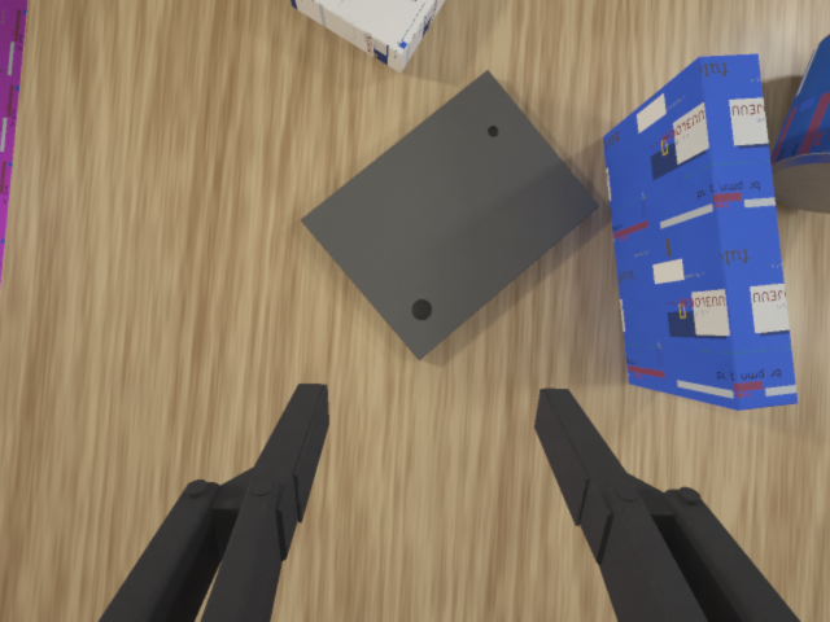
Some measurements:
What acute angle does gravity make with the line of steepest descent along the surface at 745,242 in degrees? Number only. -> 90
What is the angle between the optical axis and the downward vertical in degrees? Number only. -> 5
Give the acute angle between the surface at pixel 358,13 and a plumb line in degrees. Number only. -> 90
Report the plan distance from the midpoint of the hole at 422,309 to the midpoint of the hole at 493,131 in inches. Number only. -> 5
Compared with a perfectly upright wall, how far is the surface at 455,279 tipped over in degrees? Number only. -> 90
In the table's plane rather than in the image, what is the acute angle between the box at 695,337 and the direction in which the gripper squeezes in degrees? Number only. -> 83
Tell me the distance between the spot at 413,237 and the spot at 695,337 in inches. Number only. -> 7
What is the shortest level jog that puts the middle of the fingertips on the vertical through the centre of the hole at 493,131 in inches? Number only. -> 7
